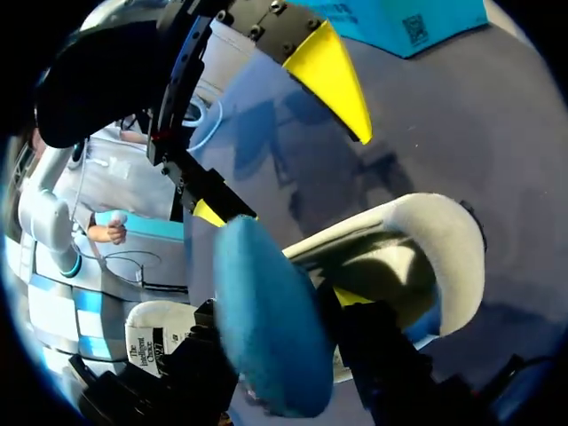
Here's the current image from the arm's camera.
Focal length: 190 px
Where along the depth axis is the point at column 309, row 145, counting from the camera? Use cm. Approximately 22.9 cm.
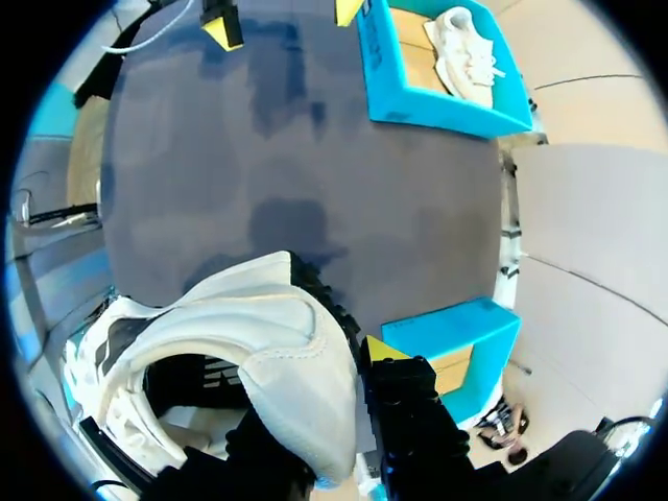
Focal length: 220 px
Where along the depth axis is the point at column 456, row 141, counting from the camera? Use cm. Approximately 37.9 cm.
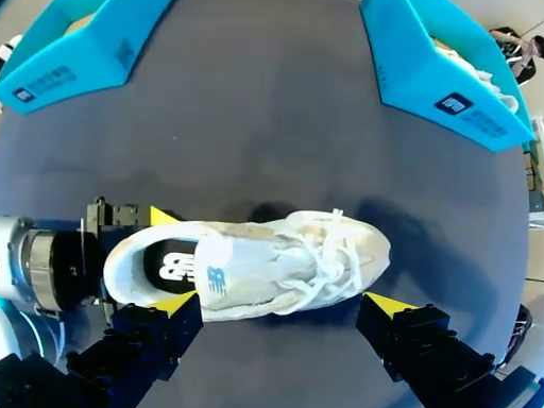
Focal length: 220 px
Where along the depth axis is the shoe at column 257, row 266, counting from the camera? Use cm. Approximately 16.7 cm.
